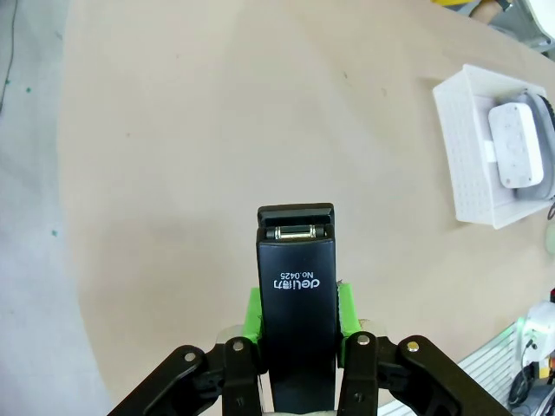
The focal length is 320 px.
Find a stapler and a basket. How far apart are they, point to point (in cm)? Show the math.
Stapler: at (295, 329), depth: about 11.2 cm
Basket: at (468, 173), depth: about 36.6 cm
Difference in the image plane: about 26.5 cm
Depth difference = 36.6 - 11.2 = 25.4 cm
Distance = sqrt(difference in the image plane^2 + depth difference^2) = sqrt(26.5^2 + 25.4^2) = 36.7 cm
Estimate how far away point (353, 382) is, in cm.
8.2
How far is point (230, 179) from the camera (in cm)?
30.4
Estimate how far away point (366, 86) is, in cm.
35.8
